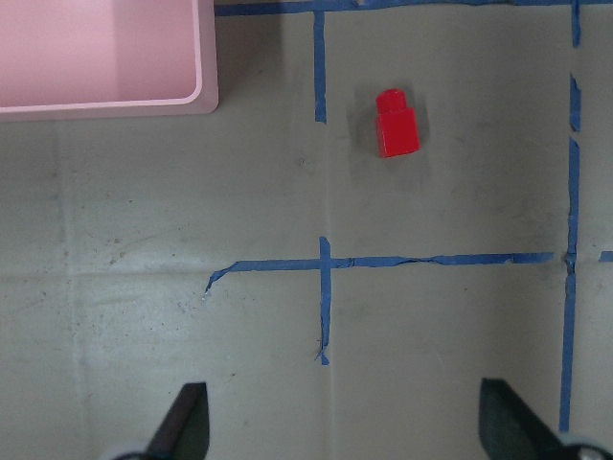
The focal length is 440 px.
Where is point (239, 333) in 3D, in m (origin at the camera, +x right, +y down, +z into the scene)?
(-0.072, 0.105, 0.440)

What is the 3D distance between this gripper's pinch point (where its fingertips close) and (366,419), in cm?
32.3

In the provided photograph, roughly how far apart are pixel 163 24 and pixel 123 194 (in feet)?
0.532

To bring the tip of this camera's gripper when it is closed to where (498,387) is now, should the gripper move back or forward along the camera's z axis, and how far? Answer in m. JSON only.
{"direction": "back", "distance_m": 0.024}

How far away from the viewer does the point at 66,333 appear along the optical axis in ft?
1.447

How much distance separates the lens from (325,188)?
42.4 cm

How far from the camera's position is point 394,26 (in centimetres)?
40.8

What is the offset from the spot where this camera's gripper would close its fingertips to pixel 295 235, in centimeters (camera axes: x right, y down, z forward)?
(-2.7, -5.2, 27.0)

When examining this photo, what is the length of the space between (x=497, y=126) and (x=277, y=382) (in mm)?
329

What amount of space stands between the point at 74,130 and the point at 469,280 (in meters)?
0.407

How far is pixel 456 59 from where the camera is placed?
1.348 ft

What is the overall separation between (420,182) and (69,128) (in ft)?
1.107

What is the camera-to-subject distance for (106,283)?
0.435 m

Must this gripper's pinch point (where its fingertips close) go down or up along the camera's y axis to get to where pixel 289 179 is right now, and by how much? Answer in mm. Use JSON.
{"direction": "up", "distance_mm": 105}

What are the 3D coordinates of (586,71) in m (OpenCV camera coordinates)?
(0.256, -0.145, 0.411)

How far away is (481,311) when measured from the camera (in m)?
0.437

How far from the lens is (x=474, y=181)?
0.423 metres

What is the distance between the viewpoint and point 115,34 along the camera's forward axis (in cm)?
40.7

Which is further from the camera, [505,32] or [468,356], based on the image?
[468,356]

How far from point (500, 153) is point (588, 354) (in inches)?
8.68

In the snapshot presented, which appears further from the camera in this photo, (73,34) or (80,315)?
(80,315)

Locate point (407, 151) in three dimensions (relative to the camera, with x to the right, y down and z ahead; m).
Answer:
(0.084, -0.066, 0.390)

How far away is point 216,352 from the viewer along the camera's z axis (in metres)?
0.443

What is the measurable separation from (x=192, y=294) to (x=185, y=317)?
2.4 centimetres
